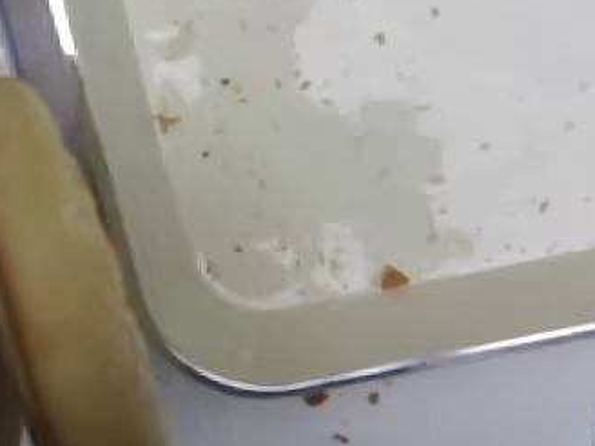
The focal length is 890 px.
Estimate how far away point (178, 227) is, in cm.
20.3
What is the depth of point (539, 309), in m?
0.197
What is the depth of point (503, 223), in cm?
20.7
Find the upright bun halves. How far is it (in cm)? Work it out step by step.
Position in the image: (73, 347)
Edge pixels: (9, 359), (137, 321)
Apparent size = √((137 - 9)² + (359 - 321)²) = 134 px
True size ≈ 1.7 cm
Distance from the camera = focal length × true size / apparent size = 890 × 1.7 / 134 = 11.3 cm
